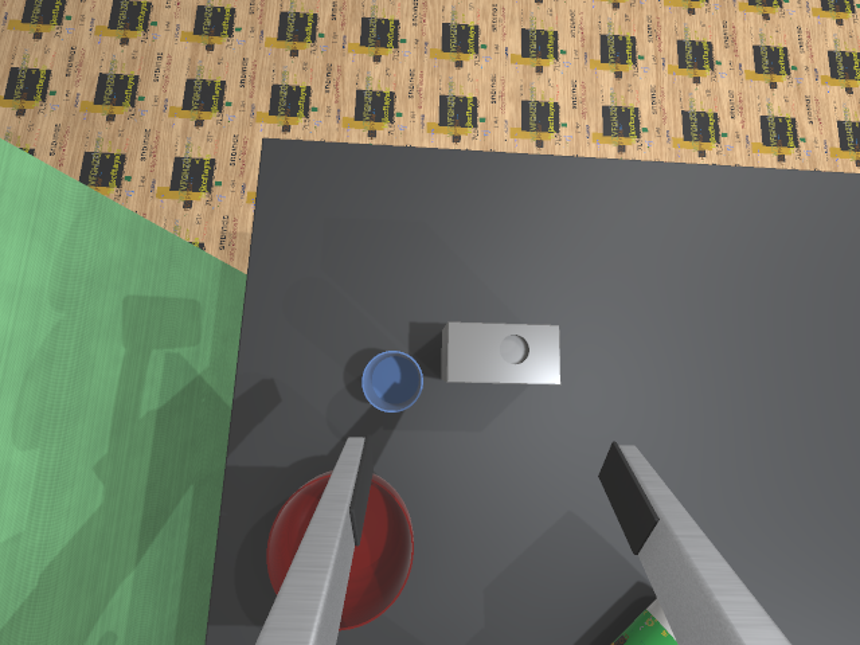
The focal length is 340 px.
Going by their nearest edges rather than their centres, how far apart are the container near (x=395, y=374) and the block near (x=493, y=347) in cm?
1.3
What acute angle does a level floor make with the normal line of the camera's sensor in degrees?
82
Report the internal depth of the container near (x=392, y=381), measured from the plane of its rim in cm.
2.8
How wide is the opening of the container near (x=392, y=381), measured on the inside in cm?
3.6
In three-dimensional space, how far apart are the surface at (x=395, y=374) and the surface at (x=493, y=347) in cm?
7.6
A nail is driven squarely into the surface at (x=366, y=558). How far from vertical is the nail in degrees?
1
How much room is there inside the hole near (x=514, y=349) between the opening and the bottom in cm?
0.4
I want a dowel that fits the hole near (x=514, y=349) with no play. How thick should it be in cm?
1.8
